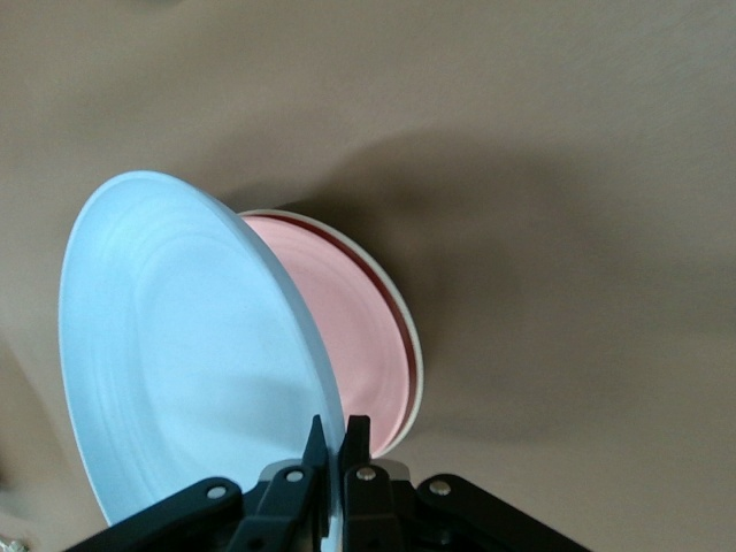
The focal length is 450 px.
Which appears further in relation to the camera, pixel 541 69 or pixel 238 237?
pixel 541 69

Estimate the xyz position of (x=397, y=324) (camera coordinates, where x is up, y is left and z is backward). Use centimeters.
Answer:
(-2.8, -1.6, -26.3)

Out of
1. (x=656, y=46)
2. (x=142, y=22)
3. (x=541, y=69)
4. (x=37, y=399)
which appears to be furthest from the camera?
(x=37, y=399)

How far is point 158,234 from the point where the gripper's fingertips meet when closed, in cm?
11.8

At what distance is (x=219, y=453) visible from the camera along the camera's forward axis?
215 mm

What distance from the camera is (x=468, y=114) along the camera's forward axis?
0.782ft

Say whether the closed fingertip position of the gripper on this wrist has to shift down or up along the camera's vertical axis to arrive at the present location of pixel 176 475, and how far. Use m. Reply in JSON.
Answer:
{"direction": "down", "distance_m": 0.043}

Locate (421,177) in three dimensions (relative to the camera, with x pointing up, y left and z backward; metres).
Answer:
(0.058, -0.029, -0.260)

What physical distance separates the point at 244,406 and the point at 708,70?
0.824 ft

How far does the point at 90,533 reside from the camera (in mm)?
615

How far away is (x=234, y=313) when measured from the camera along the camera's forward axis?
0.624 ft

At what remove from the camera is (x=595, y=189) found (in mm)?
223

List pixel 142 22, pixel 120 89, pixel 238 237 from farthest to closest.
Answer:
pixel 120 89 > pixel 142 22 > pixel 238 237

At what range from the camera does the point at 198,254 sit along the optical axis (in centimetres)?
18.9

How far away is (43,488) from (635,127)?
0.829 m

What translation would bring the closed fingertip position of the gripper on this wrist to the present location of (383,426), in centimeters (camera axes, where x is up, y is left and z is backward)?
(-3.6, -1.9, -12.4)

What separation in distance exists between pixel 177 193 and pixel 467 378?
0.208 metres

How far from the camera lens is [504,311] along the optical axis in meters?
0.265

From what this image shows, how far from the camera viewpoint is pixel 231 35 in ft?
0.925

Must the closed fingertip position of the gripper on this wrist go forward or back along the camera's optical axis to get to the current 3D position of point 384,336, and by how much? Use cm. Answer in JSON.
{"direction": "forward", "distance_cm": 10.6}

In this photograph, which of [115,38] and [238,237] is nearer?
[238,237]

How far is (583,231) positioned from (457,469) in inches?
7.30

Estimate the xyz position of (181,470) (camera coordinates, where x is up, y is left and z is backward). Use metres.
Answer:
(-0.100, 0.098, -0.228)

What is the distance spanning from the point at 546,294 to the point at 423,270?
0.073 meters

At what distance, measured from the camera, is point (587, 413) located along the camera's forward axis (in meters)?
0.263
